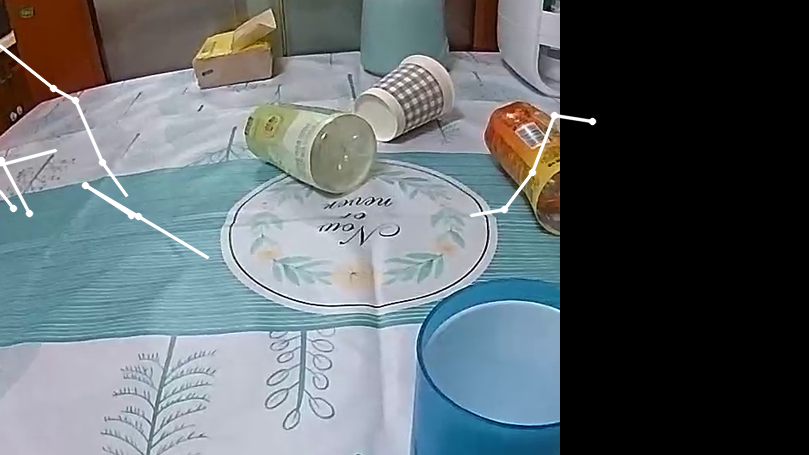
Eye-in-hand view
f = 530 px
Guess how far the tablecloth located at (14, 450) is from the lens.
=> About 0.264 m from the camera.
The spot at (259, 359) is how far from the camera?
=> That's 0.295 m.
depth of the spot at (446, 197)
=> Around 0.413 m.
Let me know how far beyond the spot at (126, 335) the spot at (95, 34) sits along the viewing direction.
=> Just about 0.498 m.
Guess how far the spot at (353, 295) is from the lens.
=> 0.327 m or so.
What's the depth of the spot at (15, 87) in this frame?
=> It's 1.863 m away.
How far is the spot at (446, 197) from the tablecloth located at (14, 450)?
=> ~0.358 m
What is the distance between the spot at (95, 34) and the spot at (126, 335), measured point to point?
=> The distance is about 0.677 m.
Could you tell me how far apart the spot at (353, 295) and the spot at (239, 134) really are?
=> It comes to 0.288 m.
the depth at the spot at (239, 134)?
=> 0.561 m, roughly.
